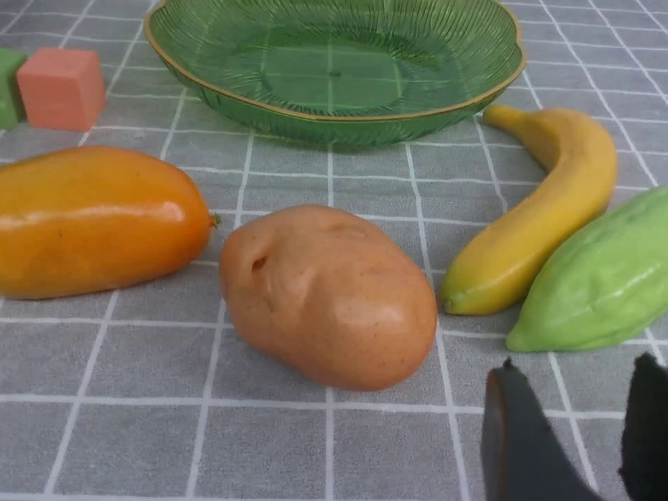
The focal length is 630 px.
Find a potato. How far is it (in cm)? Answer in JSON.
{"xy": [325, 296], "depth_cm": 21.9}
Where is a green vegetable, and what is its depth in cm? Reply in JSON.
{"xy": [621, 267], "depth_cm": 25.9}
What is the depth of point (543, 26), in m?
0.537
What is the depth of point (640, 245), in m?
0.264
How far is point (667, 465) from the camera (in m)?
0.100
